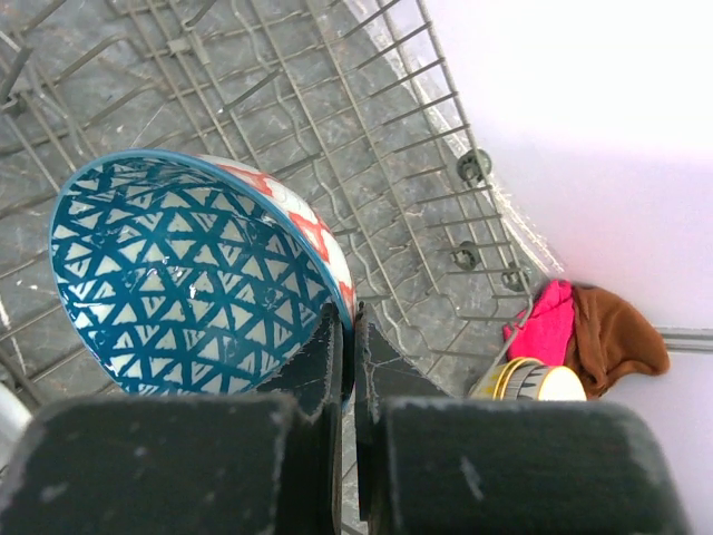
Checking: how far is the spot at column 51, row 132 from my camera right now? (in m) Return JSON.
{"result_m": 0.250}

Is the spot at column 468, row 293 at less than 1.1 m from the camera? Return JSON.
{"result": true}

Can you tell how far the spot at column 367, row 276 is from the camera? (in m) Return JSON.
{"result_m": 0.416}

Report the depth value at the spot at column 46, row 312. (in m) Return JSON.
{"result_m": 0.247}

